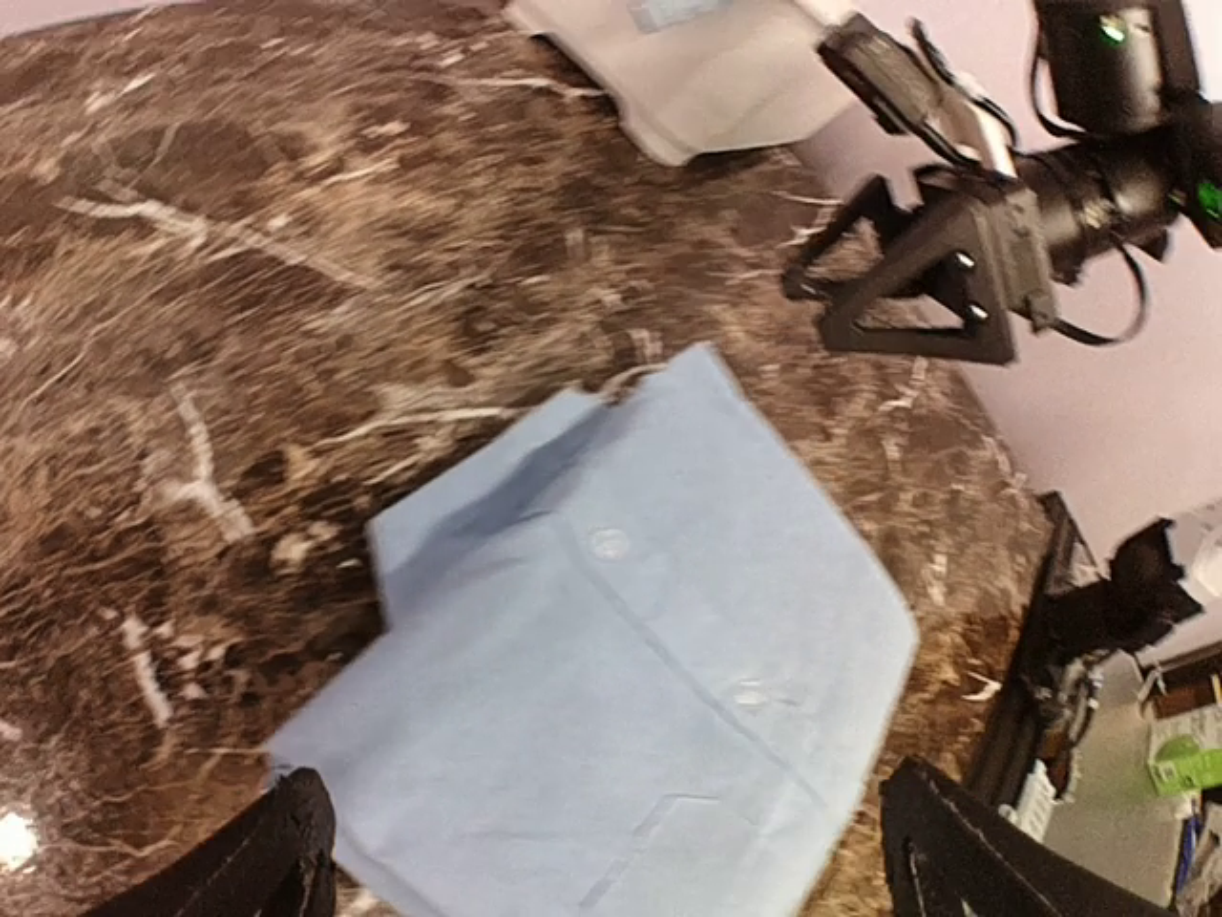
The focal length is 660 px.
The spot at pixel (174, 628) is zero millimetres above the table.
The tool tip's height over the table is one hundred forty-five millimetres.
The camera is two hundred thirty-seven millimetres above the table.
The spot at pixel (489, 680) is thirty-five millimetres above the table.
